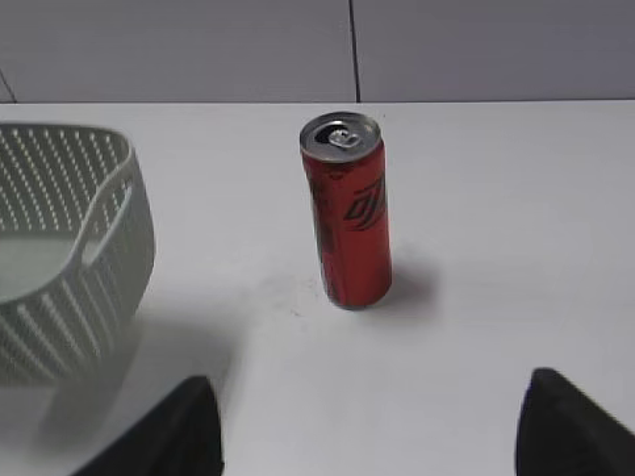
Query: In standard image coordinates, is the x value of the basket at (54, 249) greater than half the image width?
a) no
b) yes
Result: a
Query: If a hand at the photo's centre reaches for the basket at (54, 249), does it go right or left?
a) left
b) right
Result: a
